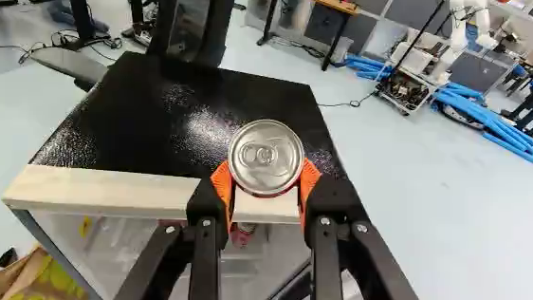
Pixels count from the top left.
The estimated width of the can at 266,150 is 5.9cm.
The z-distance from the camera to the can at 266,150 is 18.2cm.
